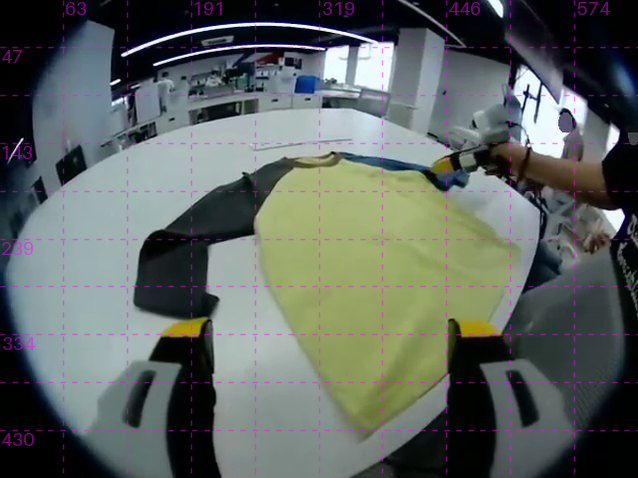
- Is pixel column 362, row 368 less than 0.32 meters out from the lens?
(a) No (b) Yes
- (b) Yes
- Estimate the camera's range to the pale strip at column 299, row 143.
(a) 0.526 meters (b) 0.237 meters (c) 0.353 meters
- (a) 0.526 meters
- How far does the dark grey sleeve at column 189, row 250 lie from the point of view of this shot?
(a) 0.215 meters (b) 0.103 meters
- (a) 0.215 meters
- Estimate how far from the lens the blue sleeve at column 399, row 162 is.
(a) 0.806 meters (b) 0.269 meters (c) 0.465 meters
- (c) 0.465 meters
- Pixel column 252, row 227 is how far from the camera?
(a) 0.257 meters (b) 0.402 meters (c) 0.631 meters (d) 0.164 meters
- (a) 0.257 meters
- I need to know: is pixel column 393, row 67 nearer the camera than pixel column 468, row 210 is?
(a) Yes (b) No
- (b) No
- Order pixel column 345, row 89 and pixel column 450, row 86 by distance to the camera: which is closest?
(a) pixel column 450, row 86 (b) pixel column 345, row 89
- (a) pixel column 450, row 86
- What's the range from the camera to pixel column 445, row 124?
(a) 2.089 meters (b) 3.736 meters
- (b) 3.736 meters
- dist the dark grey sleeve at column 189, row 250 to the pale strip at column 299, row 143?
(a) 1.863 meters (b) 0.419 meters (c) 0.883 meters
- (b) 0.419 meters
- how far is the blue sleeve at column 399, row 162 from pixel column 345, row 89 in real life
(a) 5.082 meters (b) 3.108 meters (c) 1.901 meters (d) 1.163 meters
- (a) 5.082 meters
